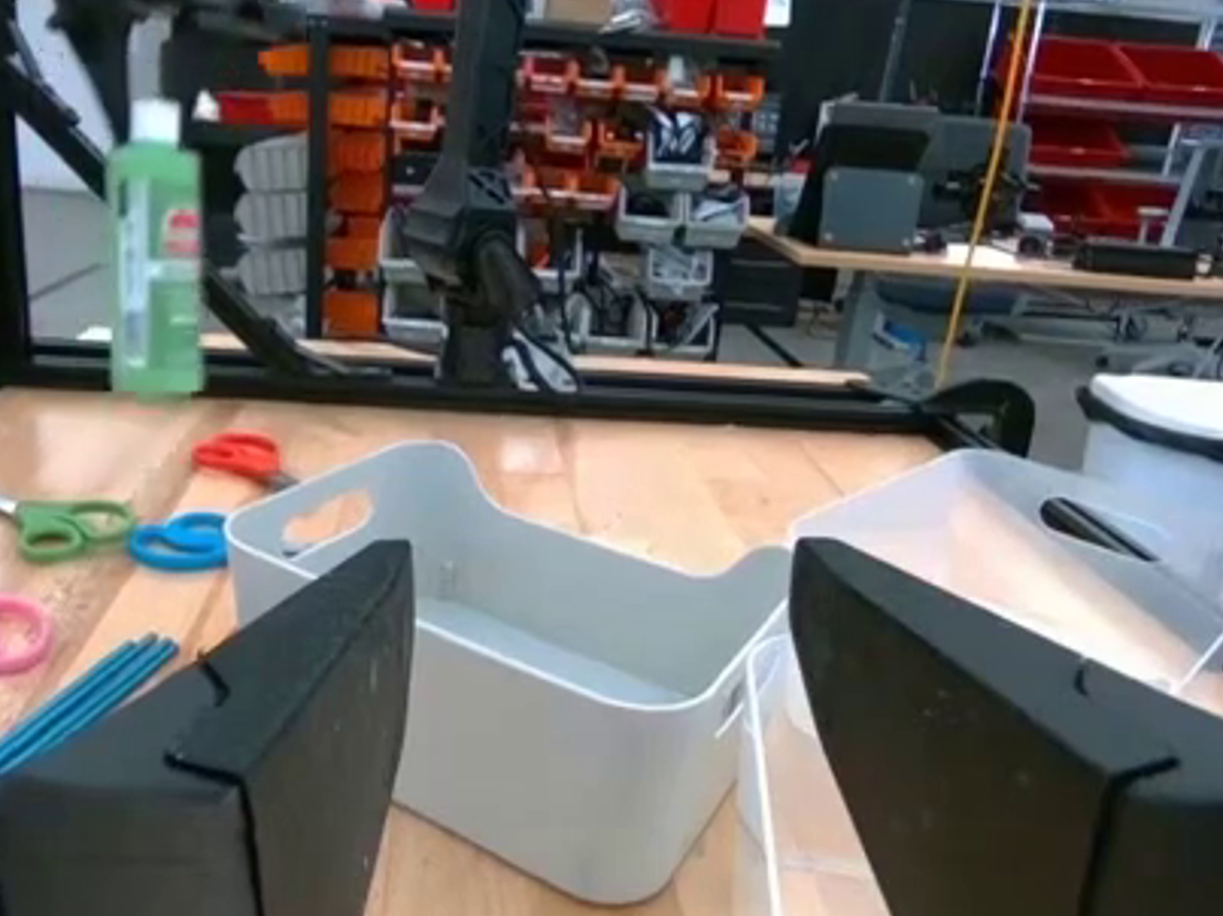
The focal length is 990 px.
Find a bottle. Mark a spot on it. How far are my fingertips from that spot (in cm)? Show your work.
Where the fingertips would meet: pixel (601, 577), depth ≈ 10.9 cm
Bottle: pixel (153, 165), depth ≈ 53.3 cm
Forward = object depth - fingertip depth = 53.3 - 10.9 = 42.4 cm
Right of the fingertips ≈ -20.1 cm
Down from the fingertips ≈ -15.1 cm
Straight-line distance = √(forward² + right² + down²) = √(42.4² + (-20.1)² + (-15.1)²) = 49.3 cm
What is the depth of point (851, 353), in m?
2.678
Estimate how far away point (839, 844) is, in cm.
33.6
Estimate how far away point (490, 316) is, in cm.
75.2
